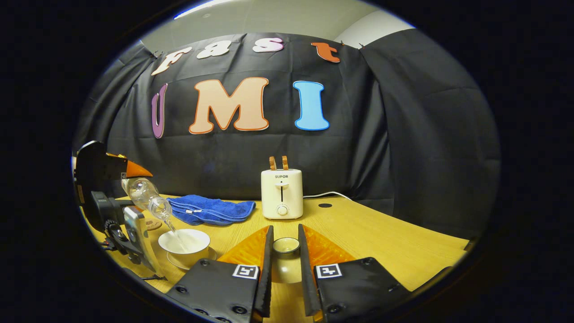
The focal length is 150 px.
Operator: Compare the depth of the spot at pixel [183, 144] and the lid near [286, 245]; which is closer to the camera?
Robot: The lid near [286, 245]
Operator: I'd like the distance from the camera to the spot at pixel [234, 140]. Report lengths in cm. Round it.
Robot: About 65 cm
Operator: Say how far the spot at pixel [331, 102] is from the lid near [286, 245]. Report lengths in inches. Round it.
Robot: About 31 in
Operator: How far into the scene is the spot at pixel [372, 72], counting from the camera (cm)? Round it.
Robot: About 70 cm
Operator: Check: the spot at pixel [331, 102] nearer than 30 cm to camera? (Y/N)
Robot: N
